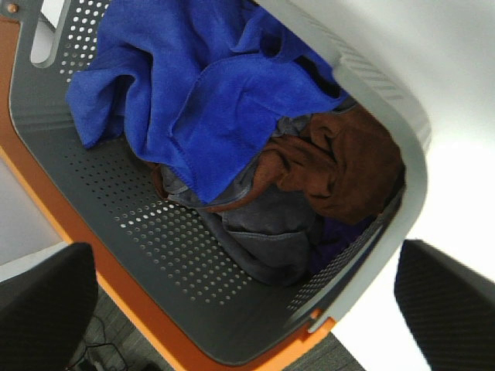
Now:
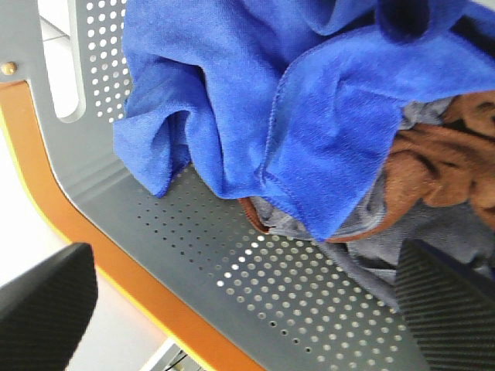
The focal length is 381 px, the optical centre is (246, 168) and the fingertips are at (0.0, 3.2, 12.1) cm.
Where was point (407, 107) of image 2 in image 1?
[280, 121]
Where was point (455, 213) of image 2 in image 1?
[294, 197]
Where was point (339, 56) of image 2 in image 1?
[244, 73]
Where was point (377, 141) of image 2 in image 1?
[257, 139]
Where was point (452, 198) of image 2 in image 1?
[294, 185]
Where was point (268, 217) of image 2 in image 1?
[170, 184]
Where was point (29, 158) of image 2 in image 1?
out of view
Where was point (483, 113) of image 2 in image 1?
[320, 131]
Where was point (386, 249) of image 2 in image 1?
[246, 217]
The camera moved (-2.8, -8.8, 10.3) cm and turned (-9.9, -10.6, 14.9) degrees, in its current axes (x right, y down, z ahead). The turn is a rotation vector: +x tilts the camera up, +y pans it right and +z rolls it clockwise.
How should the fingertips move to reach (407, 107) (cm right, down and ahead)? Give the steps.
Match in image 1: (280, 121)
Lens distortion: small
With the camera's turn undone = (280, 121) rotated by (9.9, 10.6, -14.9) degrees = (332, 33)
Parallax in x = 332 - 407 = -75 px
Pixels from centre = 332 - 246 = 86 px
Depth = (focal length * move right - pixels from centre * move ahead) / parallax = (381 * (-2.8) - 86 * 10.3) / (-75) = (-1066.8 - 885.8) / (-75) = -1952.6 / (-75) = 26.0 cm
Right of the camera = (x - centre x) * depth / focal length = (407 - 246) * 26.0 / 381 = 11.0 cm
Down from the camera = (y - centre y) * depth / focal length = (107 - 168) * 26.0 / 381 = -4.2 cm
From the fingertips = (right, down, depth) - fingertips = (11.0, -4.2, 26.0) - (0.0, 3.2, 12.1) = (11.0, -7.4, 13.9) cm
If I closed now, would that point be between the fingertips? no
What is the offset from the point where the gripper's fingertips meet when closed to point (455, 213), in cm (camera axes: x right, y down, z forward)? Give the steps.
Match in image 1: (294, 197)
Lens distortion: small
With the camera's turn undone = (294, 197) rotated by (9.9, 10.6, -14.9) degrees = (365, 108)
Parallax in y = 108 - 213 = -105 px
Pixels from centre = 108 - 168 = -60 px
Depth = (focal length * move down - pixels from centre * move ahead) / parallax = (381 * (-8.8) - (-60) * 10.3) / (-105) = (-3352.8 - (-618)) / (-105) = -2734.8 / (-105) = 26.0 cm
Right of the camera = (x - centre x) * depth / focal length = (455 - 246) * 26.0 / 381 = 14.3 cm
Down from the camera = (y - centre y) * depth / focal length = (213 - 168) * 26.0 / 381 = 3.1 cm
From the fingertips = (right, down, depth) - fingertips = (14.3, 3.1, 26.0) - (0.0, 3.2, 12.1) = (14.3, -0.1, 13.9) cm
If I closed now, would that point be between the fingertips? no
